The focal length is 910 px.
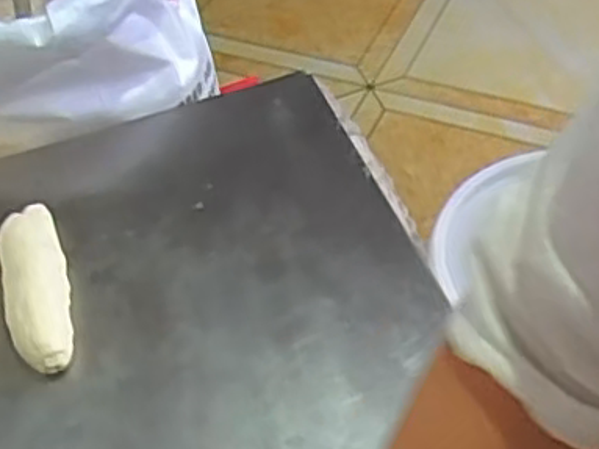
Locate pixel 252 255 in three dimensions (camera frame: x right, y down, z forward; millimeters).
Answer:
(-34, 23, 666)

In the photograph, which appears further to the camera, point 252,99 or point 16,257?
point 252,99

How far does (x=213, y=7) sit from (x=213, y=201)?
1556 mm

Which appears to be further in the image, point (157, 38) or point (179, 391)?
point (157, 38)

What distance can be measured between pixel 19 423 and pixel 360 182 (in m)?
0.304

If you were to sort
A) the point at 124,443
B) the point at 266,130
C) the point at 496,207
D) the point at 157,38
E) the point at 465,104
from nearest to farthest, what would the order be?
the point at 496,207
the point at 124,443
the point at 266,130
the point at 157,38
the point at 465,104

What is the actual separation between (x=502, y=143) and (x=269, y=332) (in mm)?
1293

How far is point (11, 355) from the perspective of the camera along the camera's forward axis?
0.639m

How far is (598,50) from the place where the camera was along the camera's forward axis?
6.340 feet

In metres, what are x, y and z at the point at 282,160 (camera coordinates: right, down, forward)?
(-0.014, -0.052, 0.741)

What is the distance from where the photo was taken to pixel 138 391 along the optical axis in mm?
601

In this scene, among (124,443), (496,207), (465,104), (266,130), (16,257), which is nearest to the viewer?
(496,207)

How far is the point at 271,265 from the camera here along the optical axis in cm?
66.0

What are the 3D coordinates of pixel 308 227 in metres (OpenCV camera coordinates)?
(0.007, 0.002, 0.679)

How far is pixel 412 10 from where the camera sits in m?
2.116

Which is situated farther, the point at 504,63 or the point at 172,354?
the point at 504,63

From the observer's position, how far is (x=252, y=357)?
61.1cm

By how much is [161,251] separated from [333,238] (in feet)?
0.426

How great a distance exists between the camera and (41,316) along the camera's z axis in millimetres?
619

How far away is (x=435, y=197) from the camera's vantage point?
1.687 m

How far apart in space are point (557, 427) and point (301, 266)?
30.8cm

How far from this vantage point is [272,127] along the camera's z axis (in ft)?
2.501

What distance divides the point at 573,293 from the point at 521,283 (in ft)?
0.101
